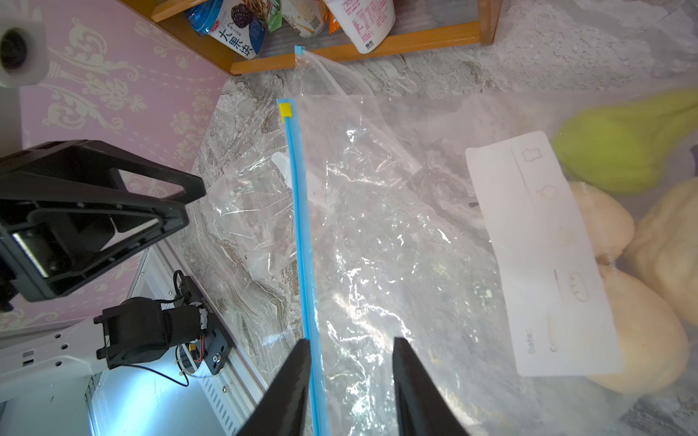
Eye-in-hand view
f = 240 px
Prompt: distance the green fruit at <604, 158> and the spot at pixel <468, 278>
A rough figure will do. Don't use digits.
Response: fifteen centimetres

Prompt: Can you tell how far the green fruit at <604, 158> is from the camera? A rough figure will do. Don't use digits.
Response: eighteen centimetres

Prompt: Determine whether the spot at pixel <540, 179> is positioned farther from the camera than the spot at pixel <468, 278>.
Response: nope

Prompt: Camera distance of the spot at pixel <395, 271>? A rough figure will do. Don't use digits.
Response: thirty-one centimetres

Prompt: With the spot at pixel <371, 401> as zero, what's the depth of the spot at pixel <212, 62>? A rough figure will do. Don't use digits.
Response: seventeen centimetres

